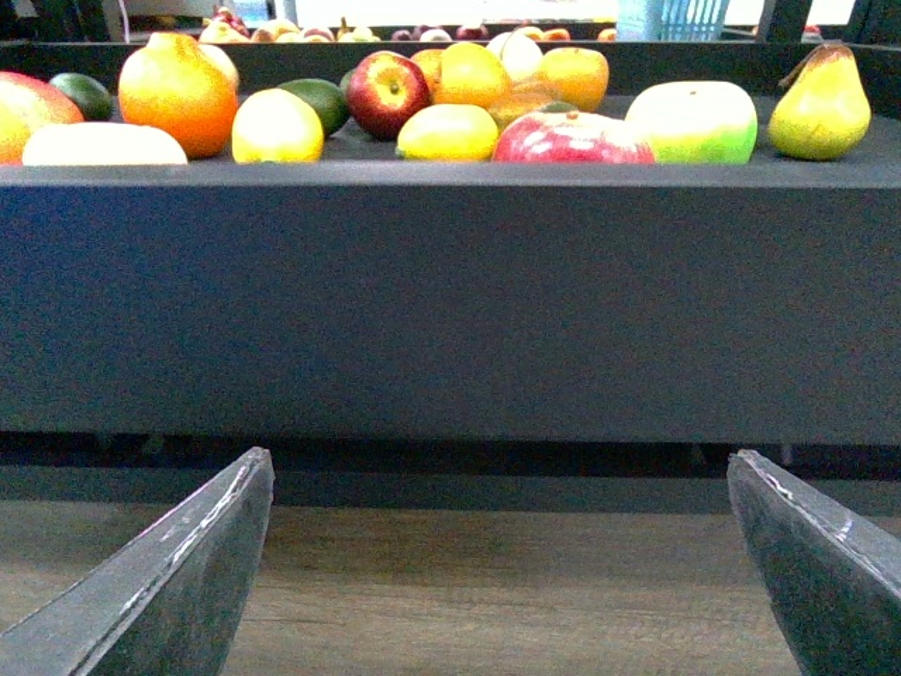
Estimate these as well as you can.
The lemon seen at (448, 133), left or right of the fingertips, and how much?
1.1 cm to the left

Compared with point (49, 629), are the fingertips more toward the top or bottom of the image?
top

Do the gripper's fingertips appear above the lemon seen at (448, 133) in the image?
no

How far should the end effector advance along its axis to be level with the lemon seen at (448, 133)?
35.1 cm

